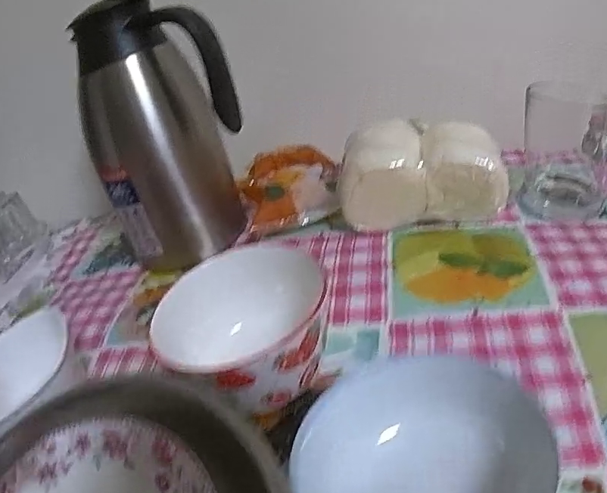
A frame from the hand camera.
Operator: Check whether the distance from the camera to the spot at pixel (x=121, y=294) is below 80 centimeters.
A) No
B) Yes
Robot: B)
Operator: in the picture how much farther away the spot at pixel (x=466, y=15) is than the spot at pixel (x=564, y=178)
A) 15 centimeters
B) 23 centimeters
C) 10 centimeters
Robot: C)
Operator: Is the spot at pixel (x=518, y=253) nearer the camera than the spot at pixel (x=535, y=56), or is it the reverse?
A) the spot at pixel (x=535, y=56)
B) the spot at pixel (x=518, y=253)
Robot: B)
